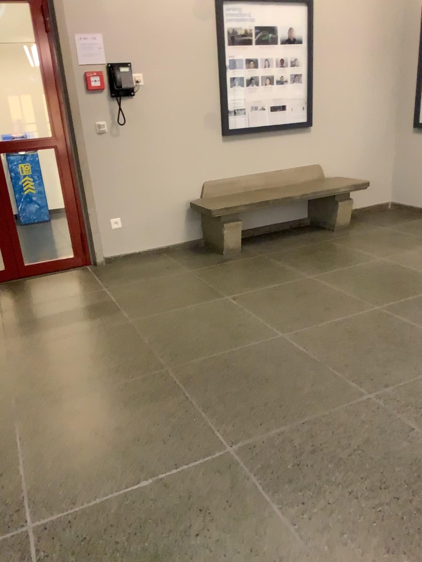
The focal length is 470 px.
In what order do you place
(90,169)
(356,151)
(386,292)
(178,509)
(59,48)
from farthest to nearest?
(356,151) → (90,169) → (59,48) → (386,292) → (178,509)

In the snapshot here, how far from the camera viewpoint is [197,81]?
4.05 m

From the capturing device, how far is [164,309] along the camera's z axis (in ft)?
10.1

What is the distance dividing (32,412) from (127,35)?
3003mm

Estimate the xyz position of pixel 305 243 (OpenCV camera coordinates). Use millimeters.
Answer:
(874, -286, 4270)

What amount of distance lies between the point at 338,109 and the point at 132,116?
7.11 feet

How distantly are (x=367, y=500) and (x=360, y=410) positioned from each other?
1.57 feet

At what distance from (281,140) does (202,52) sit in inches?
43.9

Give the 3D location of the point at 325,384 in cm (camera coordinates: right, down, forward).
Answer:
(53, 50, 213)

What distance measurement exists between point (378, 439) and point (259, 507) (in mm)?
558

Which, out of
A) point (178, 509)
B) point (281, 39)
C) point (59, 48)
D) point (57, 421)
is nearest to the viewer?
point (178, 509)

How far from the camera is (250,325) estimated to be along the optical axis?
9.09 ft

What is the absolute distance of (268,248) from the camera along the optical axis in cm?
423

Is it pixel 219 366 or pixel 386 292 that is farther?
pixel 386 292

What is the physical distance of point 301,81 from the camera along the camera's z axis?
175 inches

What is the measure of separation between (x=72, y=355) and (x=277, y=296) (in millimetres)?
1374

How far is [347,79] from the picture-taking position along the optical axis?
4703mm

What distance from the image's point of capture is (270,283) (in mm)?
3383

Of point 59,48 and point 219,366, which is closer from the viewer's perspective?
point 219,366

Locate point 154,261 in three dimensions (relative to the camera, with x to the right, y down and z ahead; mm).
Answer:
(-493, -119, 4094)

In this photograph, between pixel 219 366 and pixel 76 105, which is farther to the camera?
pixel 76 105

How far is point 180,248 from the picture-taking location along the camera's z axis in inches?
173

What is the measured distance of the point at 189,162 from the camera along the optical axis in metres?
4.23
